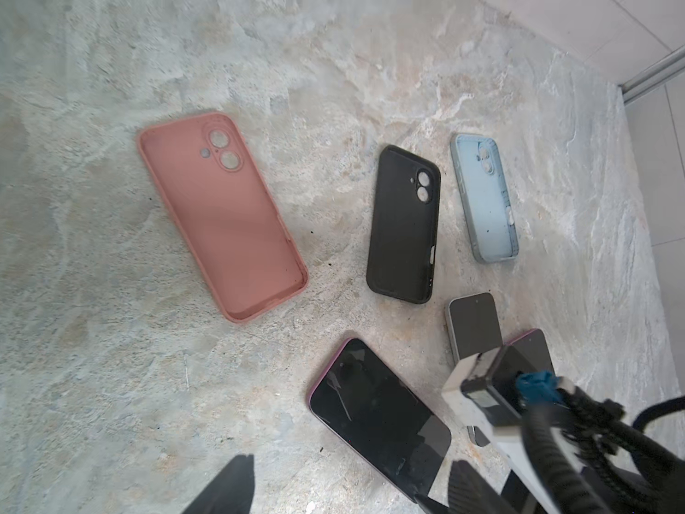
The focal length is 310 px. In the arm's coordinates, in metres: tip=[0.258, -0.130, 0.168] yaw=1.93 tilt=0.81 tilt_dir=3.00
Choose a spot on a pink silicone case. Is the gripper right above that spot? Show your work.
Pink silicone case: pixel (221, 205)
Where the gripper would land: (251, 412)
Gap right in the image ≈ -0.035 m
Gap up in the image ≈ 0.149 m
Image right, in the arm's axes = (cos(yaw), sin(yaw)) = (cos(1.93), sin(1.93)) = (-0.352, 0.936)
Image up, in the arm's axes = (-sin(yaw), cos(yaw)) = (-0.936, -0.352)
Move = gap right × image right + gap up × image up = -0.035 × (-0.352, 0.936) + 0.149 × (-0.936, -0.352) = (-0.127, -0.085) m
New position = tip + move = (0.258, -0.130) + (-0.127, -0.085) = (0.131, -0.215) m
Length of the move = √((-0.127)² + (-0.085)²) = 0.153 m
Lined up (within 0.02 m)? 0.153 ≥ 0.02, so no
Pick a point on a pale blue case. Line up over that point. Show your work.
Pale blue case: pixel (482, 190)
Where the gripper would land: (251, 412)
Gap right in the image ≈ 0.261 m
Gap up in the image ≈ 0.234 m
Image right, in the arm's axes = (cos(yaw), sin(yaw)) = (cos(1.93), sin(1.93)) = (-0.352, 0.936)
Image up, in the arm's axes = (-sin(yaw), cos(yaw)) = (-0.936, -0.352)
Move = gap right × image right + gap up × image up = 0.261 × (-0.352, 0.936) + 0.234 × (-0.936, -0.352) = (-0.311, 0.162) m
New position = tip + move = (0.258, -0.130) + (-0.311, 0.162) = (-0.053, 0.032) m
Length of the move = √((-0.311)² + 0.162²) = 0.351 m
Lined up to begin with (within 0.02 m)? 0.351 ≥ 0.02, so no
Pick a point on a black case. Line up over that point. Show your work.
Black case: pixel (405, 219)
Where the gripper would land: (251, 412)
Gap right in the image ≈ 0.142 m
Gap up in the image ≈ 0.173 m
Image right, in the arm's axes = (cos(yaw), sin(yaw)) = (cos(1.93), sin(1.93)) = (-0.352, 0.936)
Image up, in the arm's axes = (-sin(yaw), cos(yaw)) = (-0.936, -0.352)
Move = gap right × image right + gap up × image up = 0.142 × (-0.352, 0.936) + 0.173 × (-0.936, -0.352) = (-0.212, 0.072) m
New position = tip + move = (0.258, -0.130) + (-0.212, 0.072) = (0.046, -0.058) m
Length of the move = √((-0.212)² + 0.072²) = 0.224 m
Lined up to begin with (within 0.02 m)? 0.224 ≥ 0.02, so no
